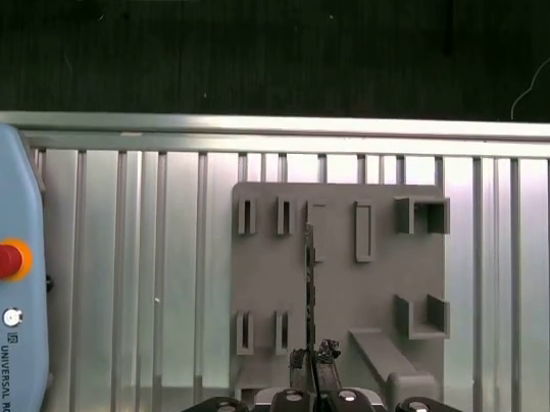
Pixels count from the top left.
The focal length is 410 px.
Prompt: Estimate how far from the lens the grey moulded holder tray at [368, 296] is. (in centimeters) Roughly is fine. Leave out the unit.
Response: 39

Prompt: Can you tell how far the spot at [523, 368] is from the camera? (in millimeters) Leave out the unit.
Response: 402

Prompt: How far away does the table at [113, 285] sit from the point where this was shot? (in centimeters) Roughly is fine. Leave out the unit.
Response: 40

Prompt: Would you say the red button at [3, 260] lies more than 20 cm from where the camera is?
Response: Yep

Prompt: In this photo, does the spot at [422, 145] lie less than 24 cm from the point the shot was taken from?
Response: Nope

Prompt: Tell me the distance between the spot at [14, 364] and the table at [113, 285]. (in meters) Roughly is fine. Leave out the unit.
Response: 0.10

